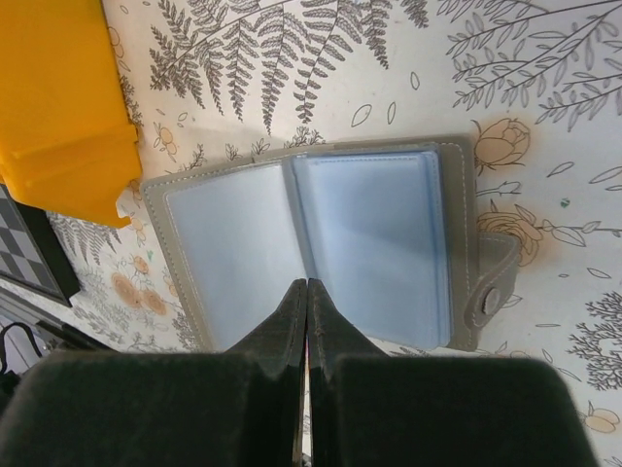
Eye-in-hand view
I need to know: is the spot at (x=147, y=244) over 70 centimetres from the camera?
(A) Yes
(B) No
(B)

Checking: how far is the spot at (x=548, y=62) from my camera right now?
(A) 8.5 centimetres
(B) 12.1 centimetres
(B)

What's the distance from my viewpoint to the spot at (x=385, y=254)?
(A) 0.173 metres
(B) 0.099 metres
(A)

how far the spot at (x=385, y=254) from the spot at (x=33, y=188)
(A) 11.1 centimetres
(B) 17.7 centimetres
(B)

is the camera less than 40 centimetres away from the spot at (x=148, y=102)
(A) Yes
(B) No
(A)

